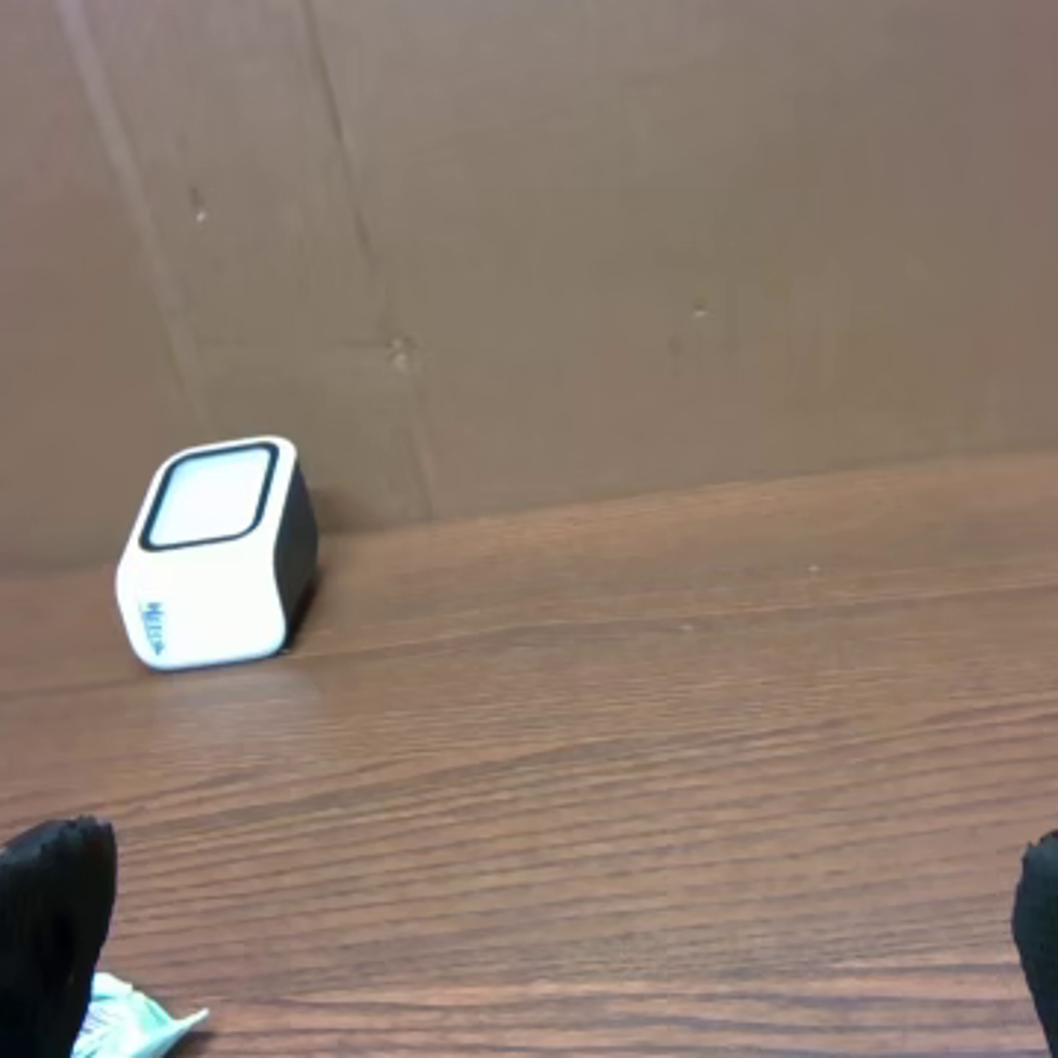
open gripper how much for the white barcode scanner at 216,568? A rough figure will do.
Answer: About 11 cm.
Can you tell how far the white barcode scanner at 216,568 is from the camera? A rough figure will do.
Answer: About 50 cm.
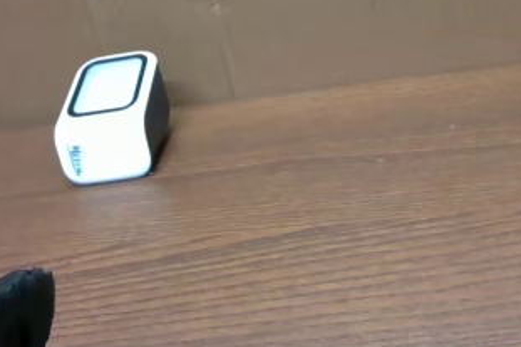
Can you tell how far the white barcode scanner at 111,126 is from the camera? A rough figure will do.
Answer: About 50 cm.
